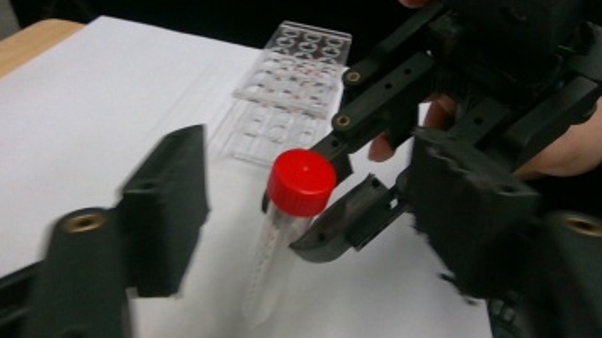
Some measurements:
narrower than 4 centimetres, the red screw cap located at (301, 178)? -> yep
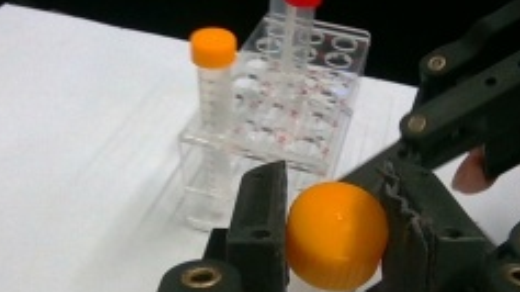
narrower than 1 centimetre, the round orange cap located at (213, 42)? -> nope
